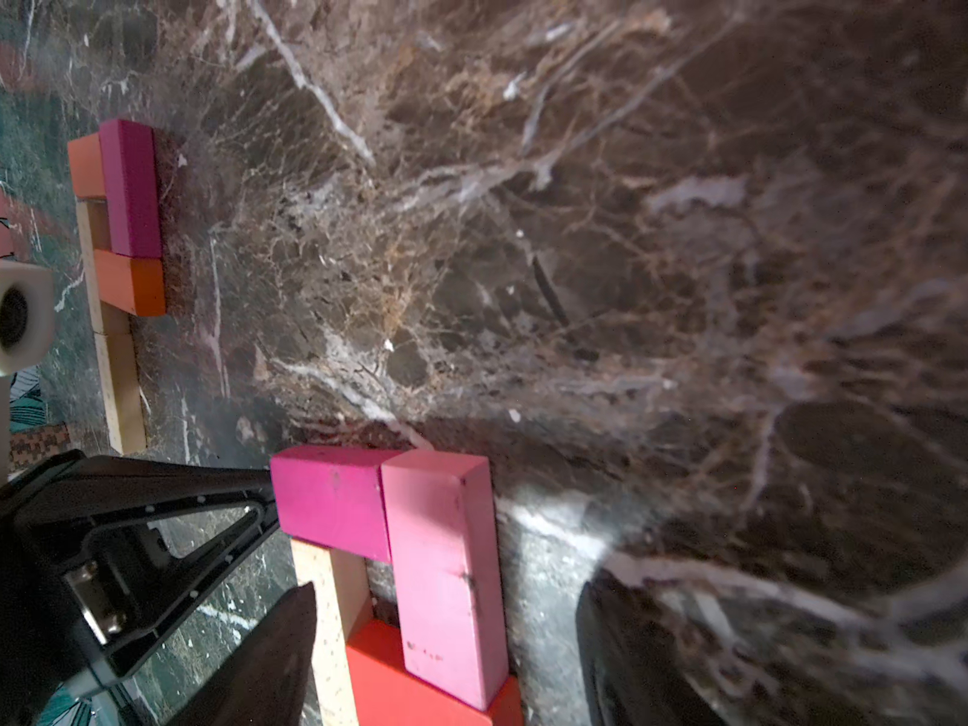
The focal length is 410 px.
left/right distance from the fingertips to the pink block at x=437, y=487
Tell me briefly.
Answer: Just about 0.2 cm left.
Are you pointing at the red block at x=397, y=699 closely enough that the miss is under 4 cm? True or false?
Answer: false
How much approach distance remains between the fingertips and the pink block at x=437, y=487? Tell me briefly.
Answer: Roughly 1.9 cm ahead of the tips.
What distance lies between the magenta block at x=127, y=140 and the tips of the gripper? Answer in a sentence.
Answer: It's 24.3 cm.
